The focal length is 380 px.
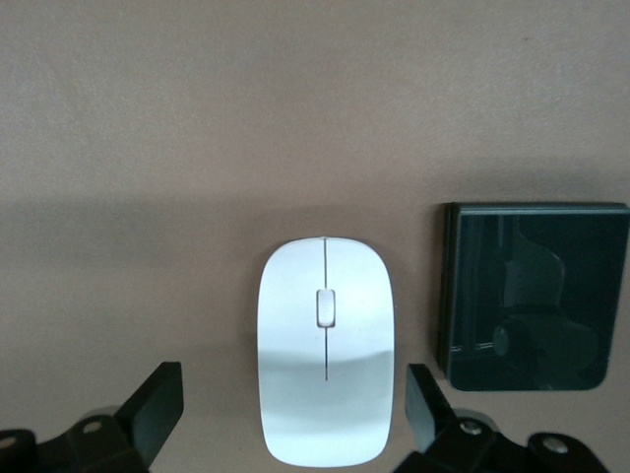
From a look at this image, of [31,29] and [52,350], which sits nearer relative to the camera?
[31,29]

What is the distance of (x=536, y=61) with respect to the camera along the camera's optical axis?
0.509 feet

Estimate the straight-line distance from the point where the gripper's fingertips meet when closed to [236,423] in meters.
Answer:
0.047

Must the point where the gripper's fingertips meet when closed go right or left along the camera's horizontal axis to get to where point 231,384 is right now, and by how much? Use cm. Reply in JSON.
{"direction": "left", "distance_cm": 3.1}

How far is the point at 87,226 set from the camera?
0.168 m

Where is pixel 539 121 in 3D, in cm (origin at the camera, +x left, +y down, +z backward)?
(-9.4, -5.0, -16.0)

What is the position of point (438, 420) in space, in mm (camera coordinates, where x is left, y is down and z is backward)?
(-37, 54, -115)

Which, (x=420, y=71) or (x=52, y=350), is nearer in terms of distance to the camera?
(x=420, y=71)

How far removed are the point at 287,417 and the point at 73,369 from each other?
0.108 meters

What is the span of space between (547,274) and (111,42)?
203 millimetres

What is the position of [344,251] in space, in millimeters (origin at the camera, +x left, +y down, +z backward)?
(-11, 4, -156)

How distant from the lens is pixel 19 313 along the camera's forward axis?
17.6cm

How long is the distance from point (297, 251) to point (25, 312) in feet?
0.437

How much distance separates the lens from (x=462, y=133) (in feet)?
0.527

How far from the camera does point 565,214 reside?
0.505 feet

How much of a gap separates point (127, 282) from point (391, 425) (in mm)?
144

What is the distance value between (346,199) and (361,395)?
0.272 feet

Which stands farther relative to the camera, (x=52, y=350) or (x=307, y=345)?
(x=52, y=350)

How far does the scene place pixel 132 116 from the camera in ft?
0.521

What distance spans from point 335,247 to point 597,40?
135mm

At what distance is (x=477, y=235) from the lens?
15.5cm

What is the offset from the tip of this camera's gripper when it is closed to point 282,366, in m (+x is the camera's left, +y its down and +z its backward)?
(0.004, -0.011, 0.008)

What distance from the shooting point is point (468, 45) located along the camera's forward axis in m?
0.154

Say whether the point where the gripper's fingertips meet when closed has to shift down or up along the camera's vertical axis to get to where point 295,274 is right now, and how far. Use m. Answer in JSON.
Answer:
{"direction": "up", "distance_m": 0.049}

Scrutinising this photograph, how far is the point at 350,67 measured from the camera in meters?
0.155
